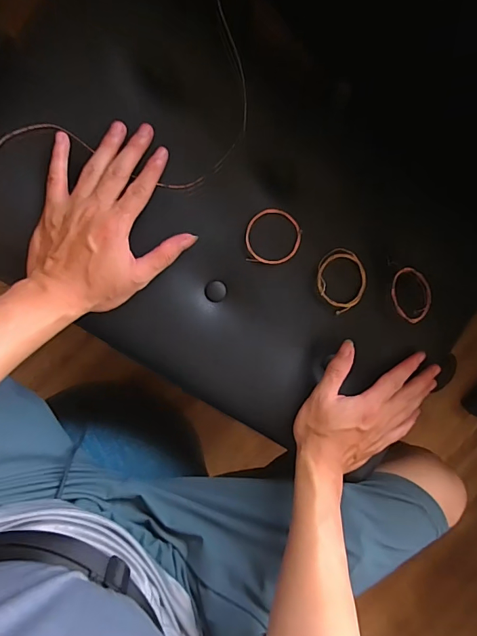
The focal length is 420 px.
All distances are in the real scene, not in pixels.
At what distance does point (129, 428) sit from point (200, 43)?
2.444 ft

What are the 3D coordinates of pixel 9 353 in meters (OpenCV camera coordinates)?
(-0.171, 0.027, 0.317)

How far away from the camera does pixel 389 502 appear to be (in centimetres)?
47.9

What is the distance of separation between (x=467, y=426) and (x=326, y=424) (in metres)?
0.872

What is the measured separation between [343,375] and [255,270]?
0.139 m

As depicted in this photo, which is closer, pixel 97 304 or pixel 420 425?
pixel 97 304

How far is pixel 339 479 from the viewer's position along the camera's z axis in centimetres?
43.0

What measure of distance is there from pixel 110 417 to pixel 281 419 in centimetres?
56.2

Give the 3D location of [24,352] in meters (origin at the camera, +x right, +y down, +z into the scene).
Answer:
(-0.167, 0.027, 0.331)

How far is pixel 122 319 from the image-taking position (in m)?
0.407

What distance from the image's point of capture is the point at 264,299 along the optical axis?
42.9 cm

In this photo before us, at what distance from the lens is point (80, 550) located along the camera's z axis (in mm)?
376

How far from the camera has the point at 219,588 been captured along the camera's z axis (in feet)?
1.415

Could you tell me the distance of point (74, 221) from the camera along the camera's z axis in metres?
0.365

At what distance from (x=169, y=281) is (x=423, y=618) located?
132.8cm

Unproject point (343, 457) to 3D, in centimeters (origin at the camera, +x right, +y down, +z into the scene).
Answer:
(10.8, 14.3, 43.5)

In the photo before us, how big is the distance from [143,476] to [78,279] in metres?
0.312

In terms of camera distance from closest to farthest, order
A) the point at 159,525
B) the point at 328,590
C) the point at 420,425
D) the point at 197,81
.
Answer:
the point at 328,590, the point at 197,81, the point at 159,525, the point at 420,425

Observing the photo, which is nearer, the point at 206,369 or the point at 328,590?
the point at 328,590

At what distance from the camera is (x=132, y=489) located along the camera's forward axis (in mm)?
466

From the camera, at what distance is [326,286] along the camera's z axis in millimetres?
425

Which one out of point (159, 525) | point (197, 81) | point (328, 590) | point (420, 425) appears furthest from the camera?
point (420, 425)

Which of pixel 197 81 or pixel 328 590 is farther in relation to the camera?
pixel 197 81
